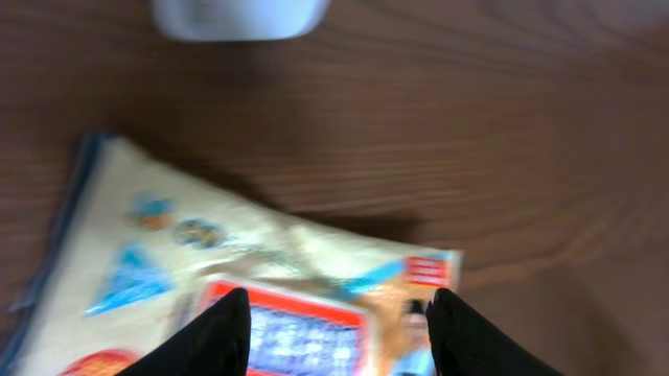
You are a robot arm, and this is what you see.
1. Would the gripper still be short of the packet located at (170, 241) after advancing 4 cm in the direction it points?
Yes.
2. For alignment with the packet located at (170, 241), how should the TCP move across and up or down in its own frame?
Left 7.8 cm, down 2.0 cm.
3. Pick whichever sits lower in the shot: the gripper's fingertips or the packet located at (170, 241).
The gripper's fingertips.
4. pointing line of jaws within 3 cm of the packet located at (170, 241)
No.
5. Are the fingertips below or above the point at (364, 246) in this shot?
Below.
